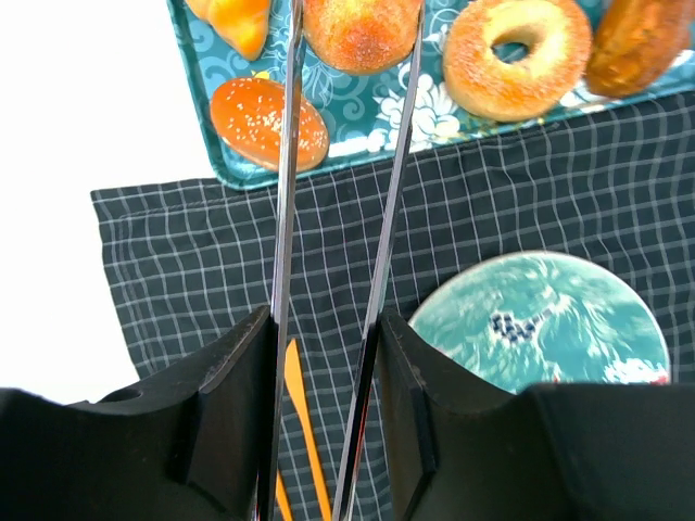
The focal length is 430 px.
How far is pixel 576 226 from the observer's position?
0.318 meters

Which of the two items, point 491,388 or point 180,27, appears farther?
point 180,27

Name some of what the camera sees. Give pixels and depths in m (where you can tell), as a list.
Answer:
- teal flower-patterned tray (358,121): 0.313 m
- sugared ring doughnut (516,55)
- round sugared orange pastry (361,26)

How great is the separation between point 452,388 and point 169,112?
0.313 metres

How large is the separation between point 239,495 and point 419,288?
25.0 centimetres

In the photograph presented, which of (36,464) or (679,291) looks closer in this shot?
(36,464)

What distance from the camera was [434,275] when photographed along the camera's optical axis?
0.322 meters

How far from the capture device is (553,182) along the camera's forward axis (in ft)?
1.030

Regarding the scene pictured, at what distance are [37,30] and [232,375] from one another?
0.356 metres

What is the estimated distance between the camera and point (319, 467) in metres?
0.363

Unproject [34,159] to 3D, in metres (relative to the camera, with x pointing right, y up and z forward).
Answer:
(-0.238, 0.083, 0.322)

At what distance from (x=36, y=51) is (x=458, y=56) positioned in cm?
30.5

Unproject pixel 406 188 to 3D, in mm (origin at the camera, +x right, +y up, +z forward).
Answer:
(48, 59, 320)

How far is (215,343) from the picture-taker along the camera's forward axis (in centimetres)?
10.7

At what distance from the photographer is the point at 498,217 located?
0.311m

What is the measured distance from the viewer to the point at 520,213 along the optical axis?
0.312 metres

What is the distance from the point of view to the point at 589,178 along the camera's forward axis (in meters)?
0.316

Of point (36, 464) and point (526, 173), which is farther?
point (526, 173)
